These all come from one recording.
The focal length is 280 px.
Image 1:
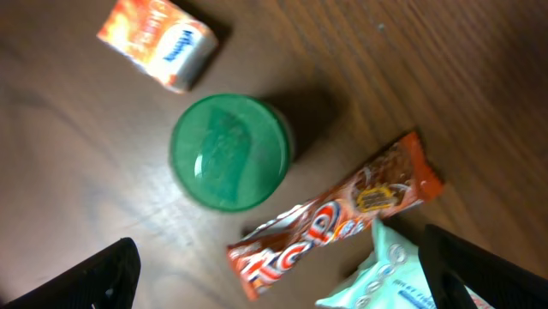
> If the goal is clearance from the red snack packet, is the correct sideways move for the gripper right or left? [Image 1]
left
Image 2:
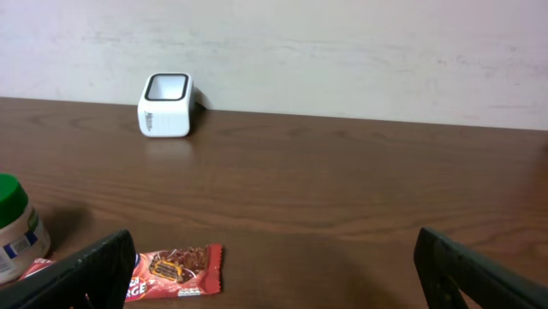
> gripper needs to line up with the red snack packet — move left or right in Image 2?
left
